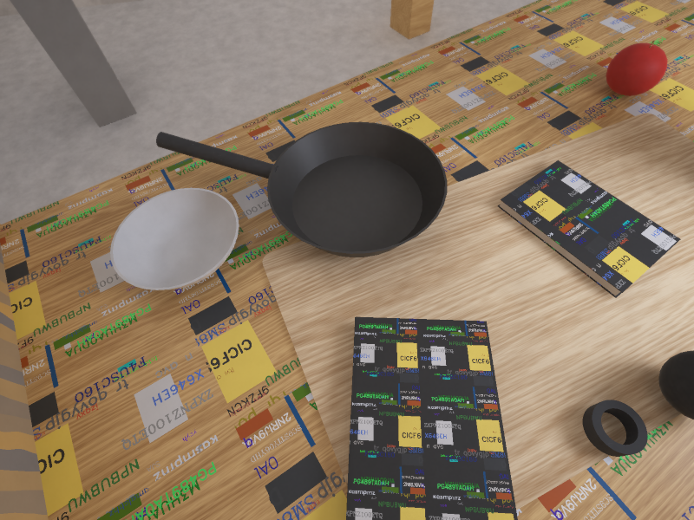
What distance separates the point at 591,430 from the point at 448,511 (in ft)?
0.52

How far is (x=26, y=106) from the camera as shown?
6.123 ft

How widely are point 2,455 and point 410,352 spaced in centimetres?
39.4

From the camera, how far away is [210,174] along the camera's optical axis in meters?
0.59

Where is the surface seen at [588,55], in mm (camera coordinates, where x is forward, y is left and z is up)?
(726, -464, 393)

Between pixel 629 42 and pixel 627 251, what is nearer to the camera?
pixel 627 251

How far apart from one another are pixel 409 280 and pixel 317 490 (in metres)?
0.25

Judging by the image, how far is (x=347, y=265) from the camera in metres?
0.49

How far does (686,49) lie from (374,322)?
83.6cm

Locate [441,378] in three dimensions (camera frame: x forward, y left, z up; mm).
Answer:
(391, -98, -122)

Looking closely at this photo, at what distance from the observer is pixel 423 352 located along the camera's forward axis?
40.6cm

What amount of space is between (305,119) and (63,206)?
1.309 feet

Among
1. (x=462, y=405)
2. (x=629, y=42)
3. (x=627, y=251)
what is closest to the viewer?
(x=462, y=405)

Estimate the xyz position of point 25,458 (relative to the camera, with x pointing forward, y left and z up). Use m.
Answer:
(0.365, 0.311, -0.193)

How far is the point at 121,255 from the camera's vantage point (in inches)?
18.76

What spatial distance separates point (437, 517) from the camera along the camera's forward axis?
1.072 feet

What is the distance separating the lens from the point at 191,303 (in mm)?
469

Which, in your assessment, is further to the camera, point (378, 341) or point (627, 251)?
point (627, 251)

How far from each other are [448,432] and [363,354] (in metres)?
0.11

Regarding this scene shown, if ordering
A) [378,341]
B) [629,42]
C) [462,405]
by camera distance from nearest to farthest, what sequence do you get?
1. [462,405]
2. [378,341]
3. [629,42]

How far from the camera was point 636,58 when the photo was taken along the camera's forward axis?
60.0 centimetres

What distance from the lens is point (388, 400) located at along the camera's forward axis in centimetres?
38.1
